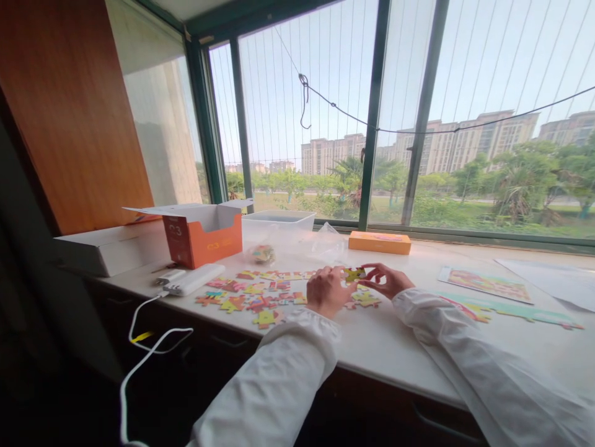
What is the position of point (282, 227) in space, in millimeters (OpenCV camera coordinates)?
(-56, 20, 740)

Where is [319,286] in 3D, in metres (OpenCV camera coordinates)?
(0.045, 0.169, 0.399)

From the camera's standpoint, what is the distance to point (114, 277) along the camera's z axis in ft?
2.006

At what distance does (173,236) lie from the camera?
0.627 m

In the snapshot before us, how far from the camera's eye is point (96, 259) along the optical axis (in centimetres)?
59.4

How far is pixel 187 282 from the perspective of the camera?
1.778ft

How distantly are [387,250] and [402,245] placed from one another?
0.059m

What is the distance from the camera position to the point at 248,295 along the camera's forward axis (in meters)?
0.485

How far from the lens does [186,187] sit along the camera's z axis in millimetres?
1936

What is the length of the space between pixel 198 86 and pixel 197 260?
1.170 m

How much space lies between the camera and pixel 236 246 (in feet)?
2.471

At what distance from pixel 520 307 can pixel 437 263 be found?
23.4cm

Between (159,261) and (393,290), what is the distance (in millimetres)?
723

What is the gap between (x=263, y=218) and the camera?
1145 millimetres

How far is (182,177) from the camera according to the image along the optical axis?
2.002 m

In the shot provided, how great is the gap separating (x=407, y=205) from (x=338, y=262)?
53.9 cm

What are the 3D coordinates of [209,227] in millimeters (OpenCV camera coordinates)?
(-338, 18, 782)

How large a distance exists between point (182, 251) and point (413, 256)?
0.794 meters
